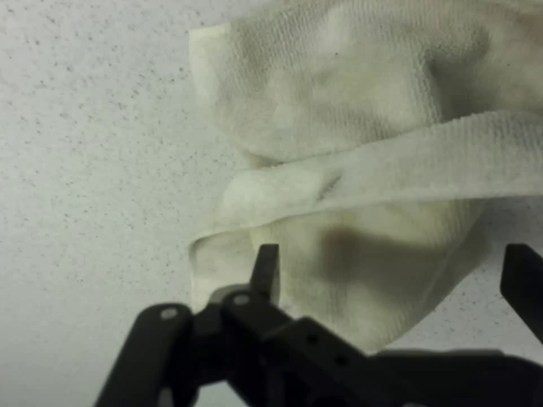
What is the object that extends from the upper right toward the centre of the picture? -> It is a crumpled, off-white cloth.
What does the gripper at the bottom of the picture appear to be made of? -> It appears to be made of black plastic or metal parts held together with fasteners.
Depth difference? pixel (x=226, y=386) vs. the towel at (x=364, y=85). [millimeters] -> 215
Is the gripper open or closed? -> It is open.
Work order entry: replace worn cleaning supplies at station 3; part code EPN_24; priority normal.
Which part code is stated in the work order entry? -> The part code stated in the work order entry is EPN_24.
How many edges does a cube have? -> A cube has twelve edges.
